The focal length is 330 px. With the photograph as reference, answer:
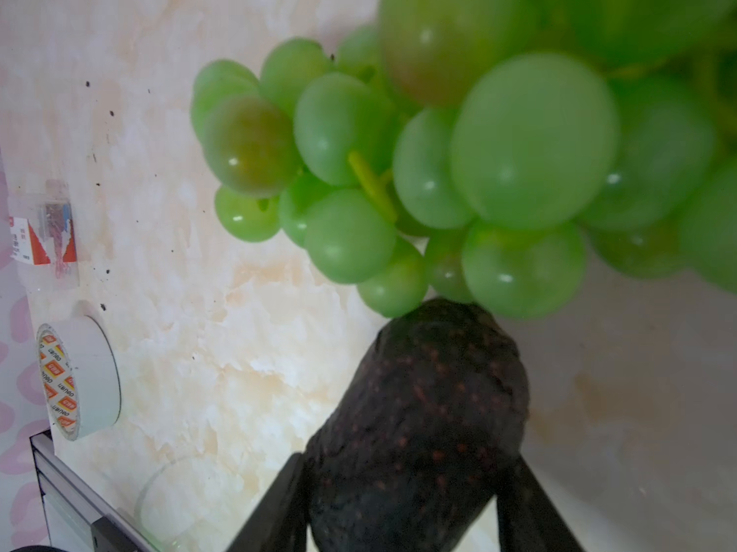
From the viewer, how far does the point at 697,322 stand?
70 mm

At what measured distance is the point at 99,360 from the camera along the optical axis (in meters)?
0.271

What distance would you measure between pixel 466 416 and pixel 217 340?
0.515 feet

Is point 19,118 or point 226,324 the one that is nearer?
point 226,324

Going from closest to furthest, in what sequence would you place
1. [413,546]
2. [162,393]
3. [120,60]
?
[413,546], [120,60], [162,393]

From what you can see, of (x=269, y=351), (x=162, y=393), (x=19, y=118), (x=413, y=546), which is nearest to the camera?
(x=413, y=546)

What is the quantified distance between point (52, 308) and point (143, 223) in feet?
0.723

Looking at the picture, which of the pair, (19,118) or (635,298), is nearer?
(635,298)

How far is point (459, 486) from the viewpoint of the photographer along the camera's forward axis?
68 mm

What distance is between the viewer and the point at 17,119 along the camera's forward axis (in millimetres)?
334

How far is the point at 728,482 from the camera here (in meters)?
0.070

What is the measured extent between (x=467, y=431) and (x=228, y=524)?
20.6 cm

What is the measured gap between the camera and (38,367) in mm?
480

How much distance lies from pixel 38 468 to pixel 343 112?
0.648m

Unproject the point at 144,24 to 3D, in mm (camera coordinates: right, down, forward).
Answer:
(-118, -126, 191)

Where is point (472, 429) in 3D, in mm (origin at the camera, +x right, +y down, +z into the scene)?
(23, 31, 70)

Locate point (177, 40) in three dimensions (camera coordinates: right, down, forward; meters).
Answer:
(-0.094, -0.110, 0.176)

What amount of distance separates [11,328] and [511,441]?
61.5 cm

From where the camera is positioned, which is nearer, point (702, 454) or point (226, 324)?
point (702, 454)

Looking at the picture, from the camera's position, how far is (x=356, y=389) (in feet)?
0.273

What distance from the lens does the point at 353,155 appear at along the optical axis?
0.192 feet

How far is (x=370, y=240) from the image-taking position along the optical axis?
0.062m

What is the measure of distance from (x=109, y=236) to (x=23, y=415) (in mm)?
392
